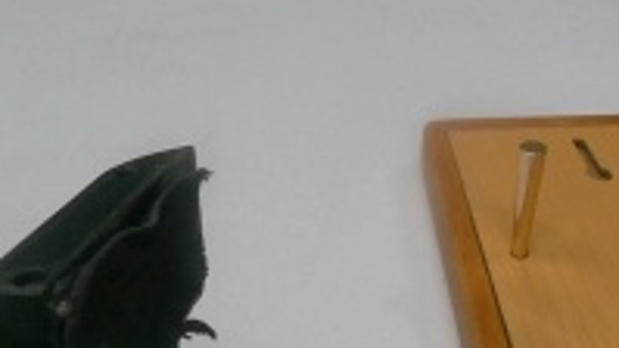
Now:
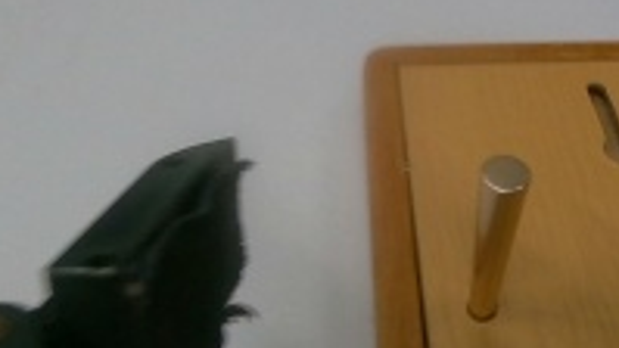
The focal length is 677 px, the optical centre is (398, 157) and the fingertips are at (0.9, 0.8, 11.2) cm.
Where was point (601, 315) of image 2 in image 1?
[594, 255]
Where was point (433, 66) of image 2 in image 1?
[469, 130]
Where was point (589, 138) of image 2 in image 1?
[576, 168]
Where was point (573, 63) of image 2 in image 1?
[562, 127]
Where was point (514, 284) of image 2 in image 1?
[537, 239]
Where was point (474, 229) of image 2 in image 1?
[510, 212]
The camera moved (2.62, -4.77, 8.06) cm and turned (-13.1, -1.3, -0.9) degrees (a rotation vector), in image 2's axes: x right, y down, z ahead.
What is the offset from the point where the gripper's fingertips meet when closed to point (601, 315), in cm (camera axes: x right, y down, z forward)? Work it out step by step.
In image 1: (594, 255)
Lens distortion: small
Without the rotation = (594, 255) rotated by (13.1, 1.3, 0.9) degrees = (609, 103)
Disparity in y = 103 - 315 = -212 px
Pixels from centre = 103 - 157 = -54 px
Depth = (focal length × move down - pixels from centre × move ahead) / disparity = (677 × (-4.77) - (-54) × 8.06) / (-212) = (-3229.29 - (-435.24)) / (-212) = -2794.05 / (-212) = 13.2 cm
Right of the camera = (x - centre x) × depth / focal length = (601 - 398) × 13.2 / 677 = 4.0 cm
Down from the camera = (y - centre y) × depth / focal length = (315 - 157) × 13.2 / 677 = 3.1 cm
Offset = (right, down, depth) - fingertips = (4.0, 3.1, 13.2) - (0.9, 0.8, 11.2) = (3.1, 2.3, 2.0) cm
Between the fingers? no
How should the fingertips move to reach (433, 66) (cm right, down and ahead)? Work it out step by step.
In image 1: (469, 130)
Lens distortion: small
Without the rotation = (469, 130) rotated by (13.1, 1.3, 0.9) degrees = (489, -28)
Disparity in y = -28 - 66 = -94 px
Pixels from centre = -28 - 157 = -185 px
Depth = (focal length × move down - pixels from centre × move ahead) / disparity = (677 × (-4.77) - (-185) × 8.06) / (-94) = (-3229.29 - (-1491.1)) / (-94) = -1738.19 / (-94) = 18.5 cm
Right of the camera = (x - centre x) × depth / focal length = (433 - 398) × 18.5 / 677 = 1.0 cm
Down from the camera = (y - centre y) × depth / focal length = (66 - 157) × 18.5 / 677 = -2.5 cm
Offset = (right, down, depth) - fingertips = (1.0, -2.5, 18.5) - (0.9, 0.8, 11.2) = (0.1, -3.3, 7.3) cm
Between the fingers? no
